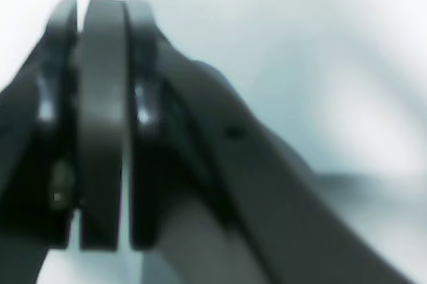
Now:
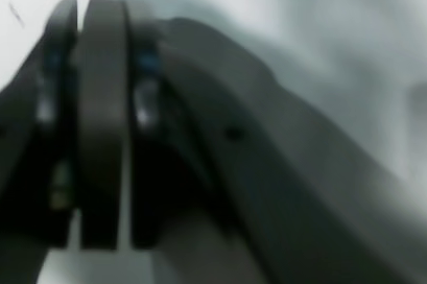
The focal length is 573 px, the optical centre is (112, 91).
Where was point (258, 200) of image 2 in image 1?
on the gripper
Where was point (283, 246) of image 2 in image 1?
on the gripper
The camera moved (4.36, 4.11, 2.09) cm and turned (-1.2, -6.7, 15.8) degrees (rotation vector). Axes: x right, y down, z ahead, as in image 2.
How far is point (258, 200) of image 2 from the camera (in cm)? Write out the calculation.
Same point in image 1: it moves with the camera, so can't triangulate
Depth ≈ 7.1 cm
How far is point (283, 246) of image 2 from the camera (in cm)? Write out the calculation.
Same point in image 1: it moves with the camera, so can't triangulate
Depth ≈ 6.4 cm
